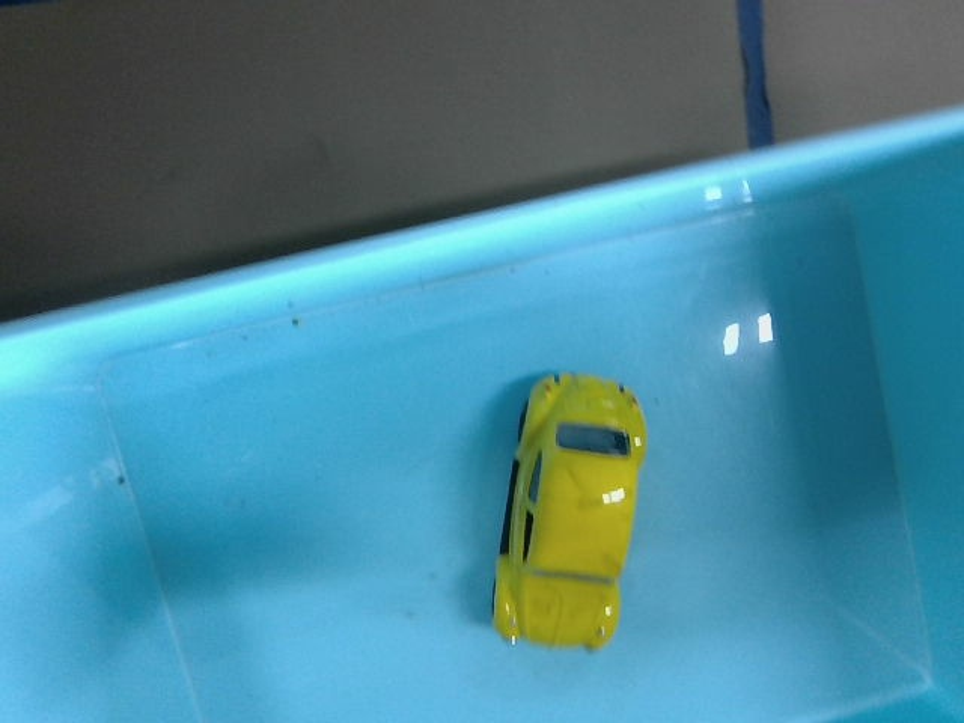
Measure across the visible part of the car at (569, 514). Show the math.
Physical size ≈ 9.9 cm
Opposite edges: (549, 644), (592, 377)
Apparent size = √((592 - 549)² + (644 - 377)²) = 270 px
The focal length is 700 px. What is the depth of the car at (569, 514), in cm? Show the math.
Distance = focal length · physical size / apparent size = 700 · 9.9 / 270 = 25.7 cm
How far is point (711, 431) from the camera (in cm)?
29.0
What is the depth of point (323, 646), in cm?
28.6
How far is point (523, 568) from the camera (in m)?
0.252
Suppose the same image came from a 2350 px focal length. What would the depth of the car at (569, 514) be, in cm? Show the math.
Distance = focal length · physical size / apparent size = 2350 · 9.9 / 270 = 86.2 cm
